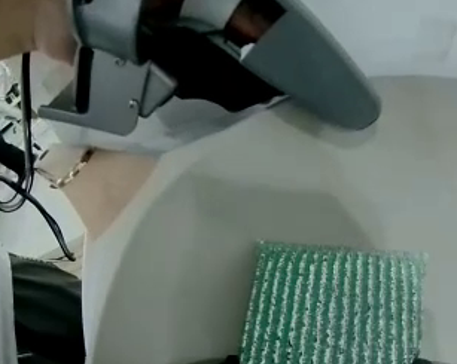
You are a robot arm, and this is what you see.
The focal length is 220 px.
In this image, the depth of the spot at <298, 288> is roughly 8.2cm.
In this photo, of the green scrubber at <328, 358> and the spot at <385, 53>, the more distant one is the spot at <385, 53>.
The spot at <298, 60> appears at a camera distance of 8.1cm.
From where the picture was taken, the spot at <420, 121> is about 9.9cm away.
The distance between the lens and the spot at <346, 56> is 8.0cm.
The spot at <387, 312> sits 6.2cm from the camera.
